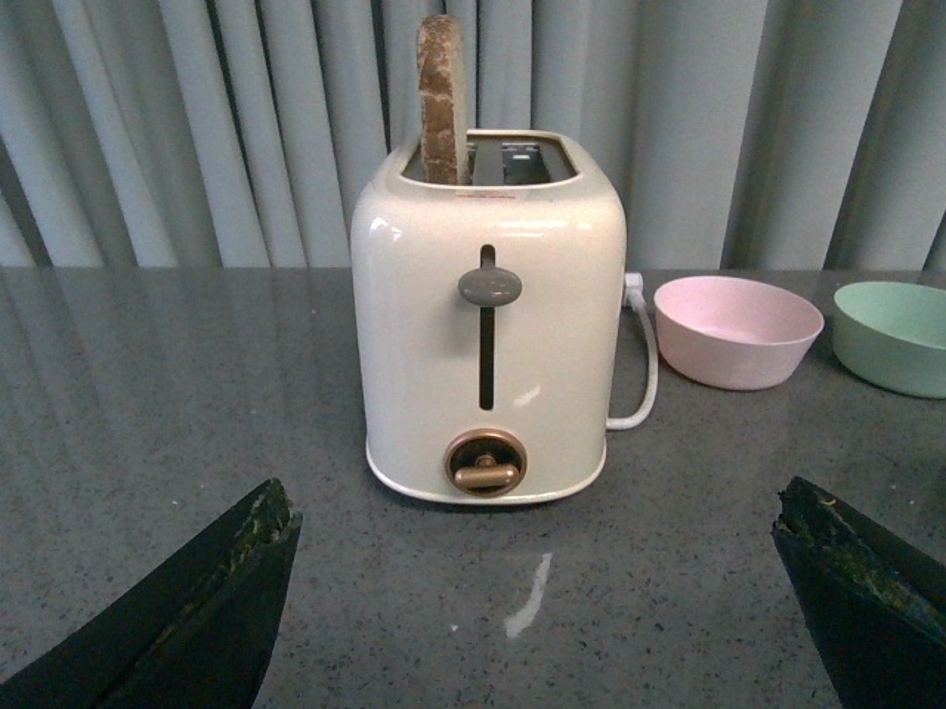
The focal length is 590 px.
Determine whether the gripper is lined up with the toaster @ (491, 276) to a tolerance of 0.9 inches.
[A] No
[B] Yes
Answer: B
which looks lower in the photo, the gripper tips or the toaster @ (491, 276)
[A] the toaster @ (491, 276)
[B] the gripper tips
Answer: B
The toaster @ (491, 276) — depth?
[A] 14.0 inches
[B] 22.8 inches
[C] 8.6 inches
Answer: C
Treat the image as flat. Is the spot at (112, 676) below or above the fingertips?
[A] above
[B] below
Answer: B
